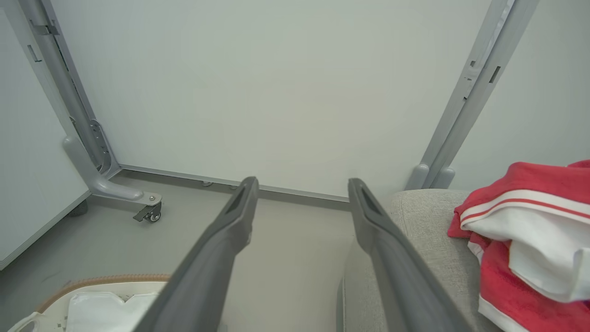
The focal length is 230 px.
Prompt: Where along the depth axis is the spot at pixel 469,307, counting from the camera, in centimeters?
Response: The spot at pixel 469,307 lies at roughly 20.6 centimeters from the camera.

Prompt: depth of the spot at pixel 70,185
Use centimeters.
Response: The distance between the lens and the spot at pixel 70,185 is 58.3 centimeters.

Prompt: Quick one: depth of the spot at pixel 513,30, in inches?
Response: The estimated depth of the spot at pixel 513,30 from the camera is 16.6 inches.

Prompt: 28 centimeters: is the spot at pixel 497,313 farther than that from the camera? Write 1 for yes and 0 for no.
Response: 0

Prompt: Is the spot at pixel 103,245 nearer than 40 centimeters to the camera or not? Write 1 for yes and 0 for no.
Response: 0

